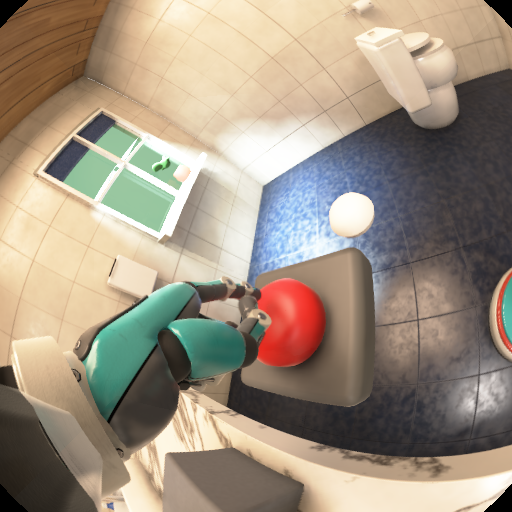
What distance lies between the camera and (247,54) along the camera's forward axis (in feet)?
3.50

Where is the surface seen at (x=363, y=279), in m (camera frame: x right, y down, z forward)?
(0.077, 0.017, 0.134)

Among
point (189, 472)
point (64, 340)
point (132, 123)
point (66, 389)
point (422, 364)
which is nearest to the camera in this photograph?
point (66, 389)

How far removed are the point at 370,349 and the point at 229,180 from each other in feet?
7.07

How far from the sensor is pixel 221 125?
1.73 meters

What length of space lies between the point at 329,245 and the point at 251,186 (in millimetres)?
1314

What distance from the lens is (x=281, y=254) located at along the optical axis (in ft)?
5.47

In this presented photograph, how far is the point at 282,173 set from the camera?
7.243 feet

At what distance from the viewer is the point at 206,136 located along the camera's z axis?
6.106 ft

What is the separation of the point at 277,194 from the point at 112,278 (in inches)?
67.49

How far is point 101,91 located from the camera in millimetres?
1164

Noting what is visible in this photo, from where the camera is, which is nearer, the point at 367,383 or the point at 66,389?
the point at 66,389

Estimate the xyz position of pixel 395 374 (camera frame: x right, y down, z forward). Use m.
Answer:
(0.644, 0.547, 0.689)

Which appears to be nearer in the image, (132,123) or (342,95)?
(342,95)

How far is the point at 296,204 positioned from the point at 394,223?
0.94m

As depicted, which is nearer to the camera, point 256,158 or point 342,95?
point 342,95

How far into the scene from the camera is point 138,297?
1.17 metres

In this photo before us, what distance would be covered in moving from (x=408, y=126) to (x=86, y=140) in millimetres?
2512

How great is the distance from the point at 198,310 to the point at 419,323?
104.6 centimetres

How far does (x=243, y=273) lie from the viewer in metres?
1.87

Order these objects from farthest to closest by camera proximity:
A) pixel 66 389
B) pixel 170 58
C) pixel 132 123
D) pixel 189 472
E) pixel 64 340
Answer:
pixel 132 123 → pixel 170 58 → pixel 64 340 → pixel 189 472 → pixel 66 389

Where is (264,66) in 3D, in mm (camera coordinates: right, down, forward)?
(68, -1514, 1157)

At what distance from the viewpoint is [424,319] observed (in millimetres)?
697
